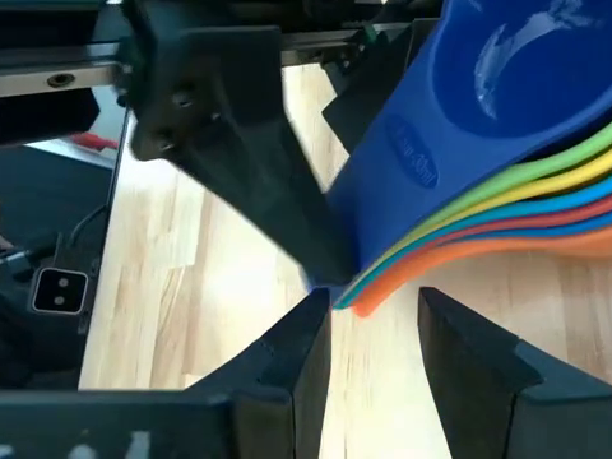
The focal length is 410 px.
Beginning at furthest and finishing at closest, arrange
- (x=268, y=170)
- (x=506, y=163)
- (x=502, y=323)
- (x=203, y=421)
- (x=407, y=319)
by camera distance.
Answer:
1. (x=407, y=319)
2. (x=502, y=323)
3. (x=268, y=170)
4. (x=506, y=163)
5. (x=203, y=421)

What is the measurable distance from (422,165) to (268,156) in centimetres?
4.0

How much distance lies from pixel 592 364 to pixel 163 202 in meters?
0.346

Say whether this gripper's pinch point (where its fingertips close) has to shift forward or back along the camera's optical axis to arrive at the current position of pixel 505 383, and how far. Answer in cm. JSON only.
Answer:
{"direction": "back", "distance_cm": 4.8}

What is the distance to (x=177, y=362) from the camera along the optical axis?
304 mm

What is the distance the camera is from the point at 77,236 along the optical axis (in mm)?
465

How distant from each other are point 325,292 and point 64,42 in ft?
0.276

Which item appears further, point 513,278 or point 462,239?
point 513,278

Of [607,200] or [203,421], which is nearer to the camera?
[203,421]

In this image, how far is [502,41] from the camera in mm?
97

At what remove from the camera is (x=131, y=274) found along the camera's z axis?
39.6cm

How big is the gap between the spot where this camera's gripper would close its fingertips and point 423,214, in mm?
25

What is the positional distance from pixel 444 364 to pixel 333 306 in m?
0.051

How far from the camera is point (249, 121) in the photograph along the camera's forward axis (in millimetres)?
106

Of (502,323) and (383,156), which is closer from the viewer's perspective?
(383,156)

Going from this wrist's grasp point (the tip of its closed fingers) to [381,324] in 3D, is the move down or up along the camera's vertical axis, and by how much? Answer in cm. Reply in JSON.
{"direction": "down", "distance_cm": 2.5}

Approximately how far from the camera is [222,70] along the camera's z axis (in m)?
0.098

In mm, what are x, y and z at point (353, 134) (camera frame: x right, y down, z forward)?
(19, -38, 163)

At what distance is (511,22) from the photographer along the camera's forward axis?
0.095 metres

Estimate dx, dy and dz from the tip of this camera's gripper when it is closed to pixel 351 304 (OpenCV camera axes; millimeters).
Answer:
(-5, 5, 24)

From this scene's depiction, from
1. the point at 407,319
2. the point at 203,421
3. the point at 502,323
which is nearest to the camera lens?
the point at 203,421

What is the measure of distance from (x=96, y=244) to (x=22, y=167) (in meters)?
2.288

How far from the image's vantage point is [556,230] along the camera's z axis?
9.9cm

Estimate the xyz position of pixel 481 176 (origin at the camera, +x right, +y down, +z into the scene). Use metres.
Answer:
(0.040, -0.012, 0.091)

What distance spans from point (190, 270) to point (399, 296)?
18.9cm

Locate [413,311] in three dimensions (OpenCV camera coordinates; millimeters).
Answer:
(48, 36, 178)

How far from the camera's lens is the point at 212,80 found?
0.100 metres
